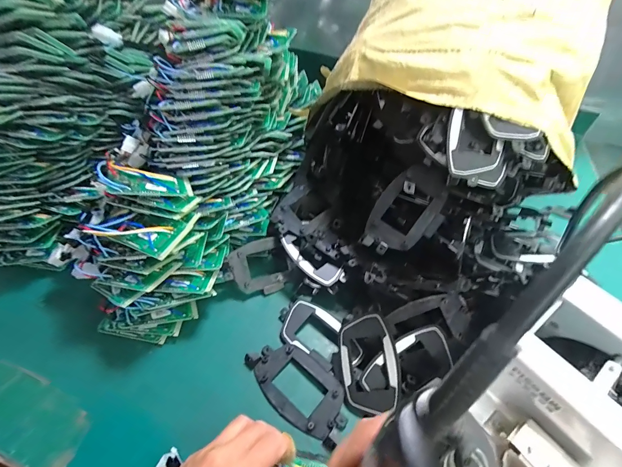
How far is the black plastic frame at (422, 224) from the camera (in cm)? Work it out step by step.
Edge pixels: (429, 167), (381, 254)
Real span ≈ 11.1 cm
Apparent span = sqrt((429 - 381)^2 + (254 - 167)^2) = 99 px
Focal length ≈ 320 px
Distance from the camera = focal length * real span / apparent span = 320 * 11.1 / 99 = 35.9 cm
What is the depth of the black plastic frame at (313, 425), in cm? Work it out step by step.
Edge pixels: (246, 353), (336, 444)
Real span ≈ 14.0 cm
Apparent span = sqrt((336 - 246)^2 + (444 - 353)^2) = 128 px
Distance from the camera = focal length * real span / apparent span = 320 * 14.0 / 128 = 35.0 cm
